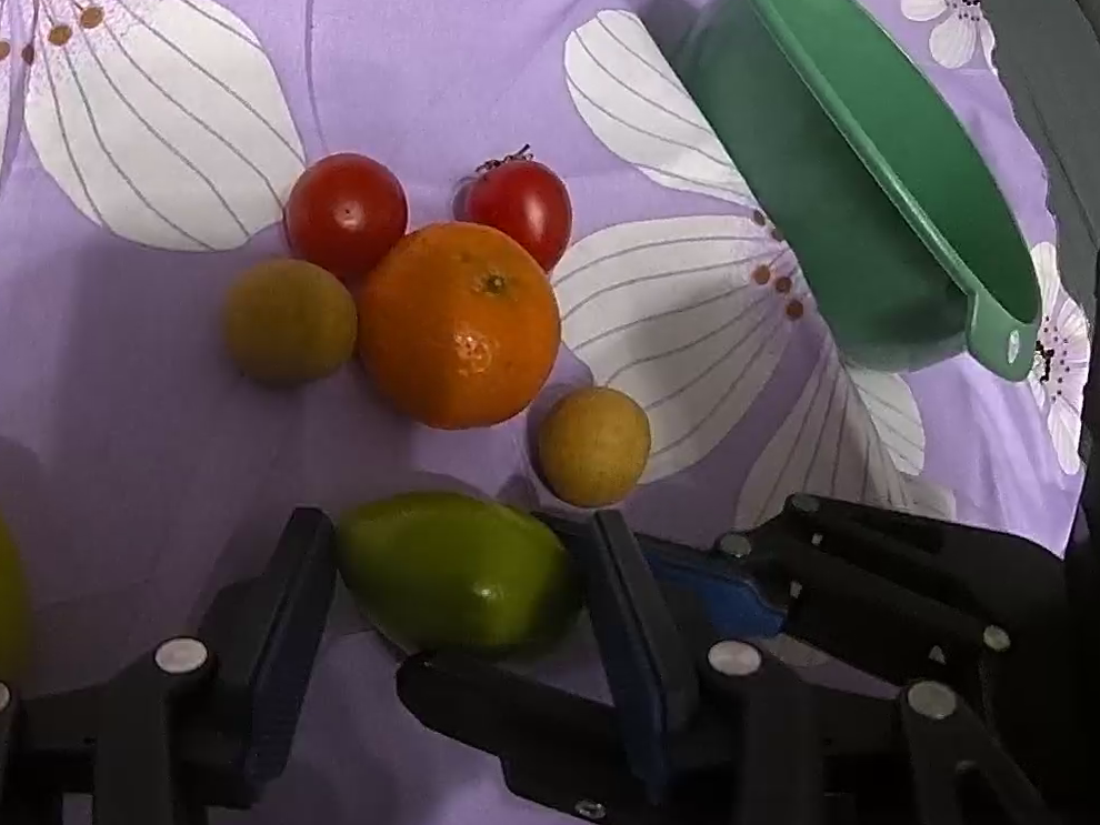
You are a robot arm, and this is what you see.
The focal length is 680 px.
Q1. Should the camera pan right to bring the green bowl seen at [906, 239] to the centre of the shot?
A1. yes

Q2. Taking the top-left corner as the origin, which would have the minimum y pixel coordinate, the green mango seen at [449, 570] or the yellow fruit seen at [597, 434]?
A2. the yellow fruit

